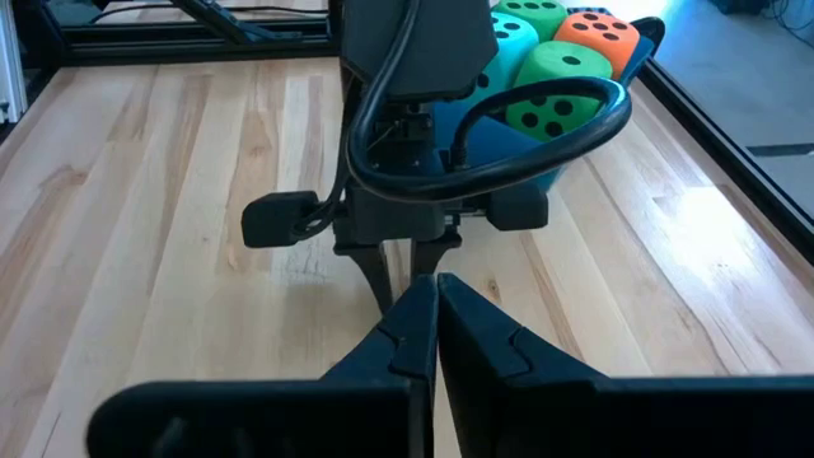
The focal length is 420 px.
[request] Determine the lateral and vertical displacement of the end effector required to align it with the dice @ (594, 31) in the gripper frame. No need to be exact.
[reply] Move 19 cm right and 10 cm up.
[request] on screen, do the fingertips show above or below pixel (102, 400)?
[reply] The fingertips appear above pixel (102, 400) in the frame.
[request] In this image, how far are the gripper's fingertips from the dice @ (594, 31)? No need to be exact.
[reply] I'd put it at 43 cm.
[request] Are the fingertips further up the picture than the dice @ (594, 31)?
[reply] No.
